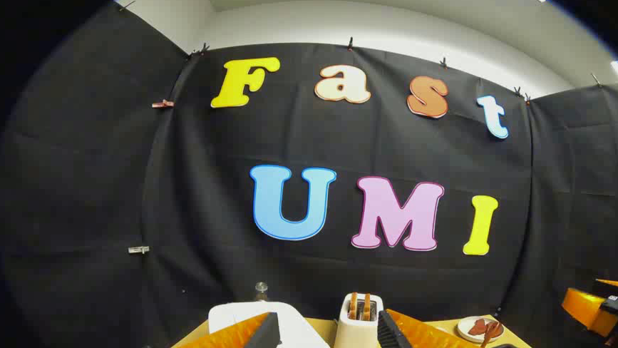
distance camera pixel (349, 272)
775 mm
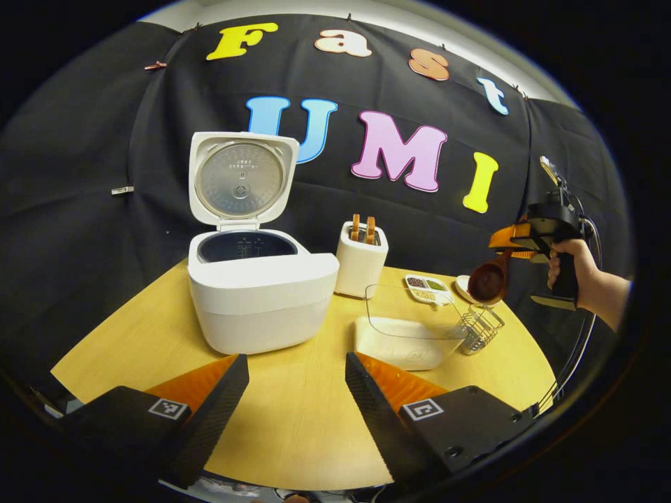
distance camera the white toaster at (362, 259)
530 mm
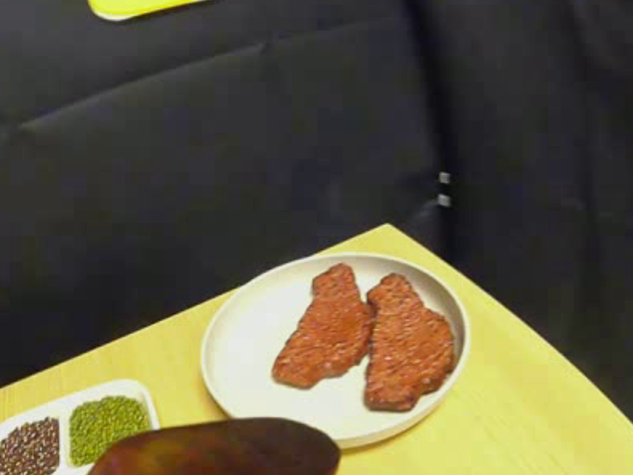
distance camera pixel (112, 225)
537 mm
